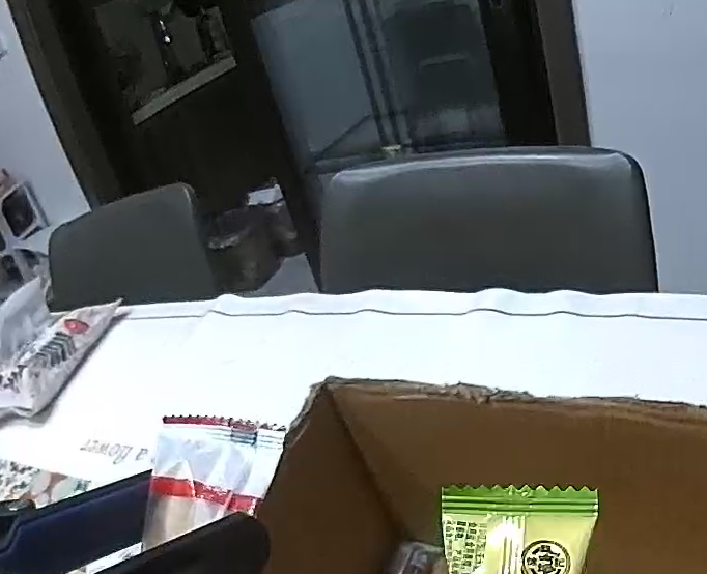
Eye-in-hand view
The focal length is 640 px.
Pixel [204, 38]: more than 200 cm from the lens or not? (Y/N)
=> Y
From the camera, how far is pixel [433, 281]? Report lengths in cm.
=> 67.9
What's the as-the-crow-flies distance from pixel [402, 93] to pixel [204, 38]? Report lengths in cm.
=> 204.0
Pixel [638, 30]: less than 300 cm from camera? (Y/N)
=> Y
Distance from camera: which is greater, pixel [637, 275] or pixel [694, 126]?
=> pixel [694, 126]
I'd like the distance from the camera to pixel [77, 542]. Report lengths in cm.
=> 15.0
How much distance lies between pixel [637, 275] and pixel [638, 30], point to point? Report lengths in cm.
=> 73.8
